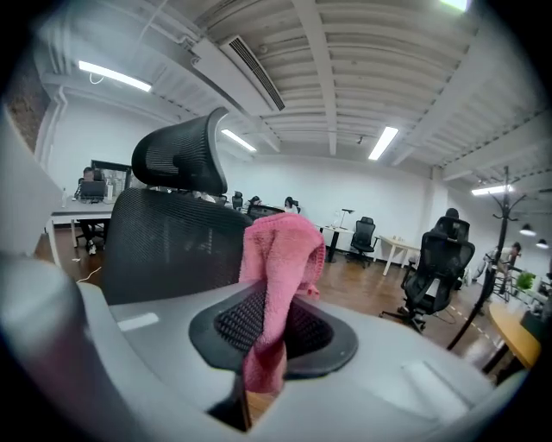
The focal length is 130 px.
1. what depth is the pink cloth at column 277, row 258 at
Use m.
About 0.09 m.
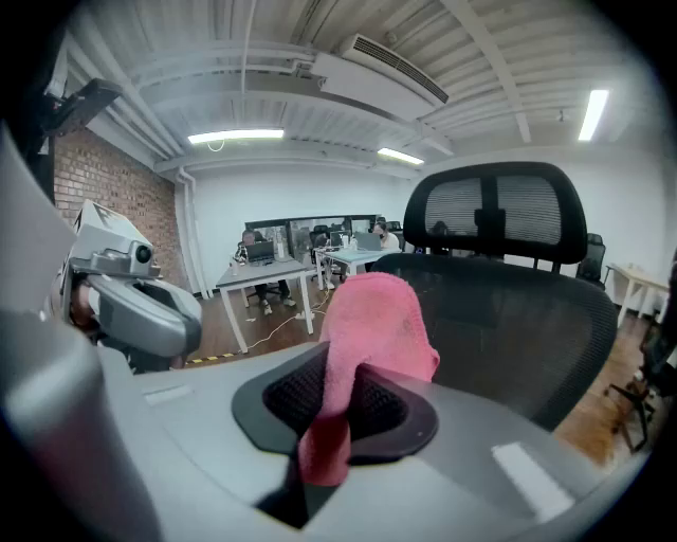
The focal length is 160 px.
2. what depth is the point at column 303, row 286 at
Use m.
About 1.47 m.
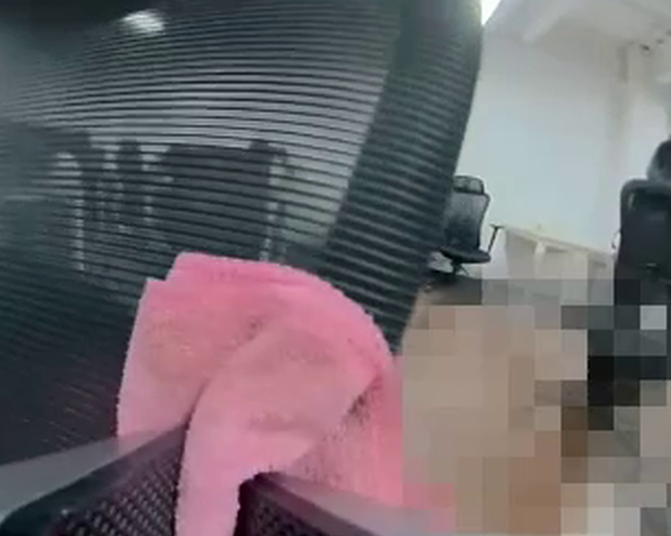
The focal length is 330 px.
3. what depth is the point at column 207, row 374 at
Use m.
About 0.10 m.
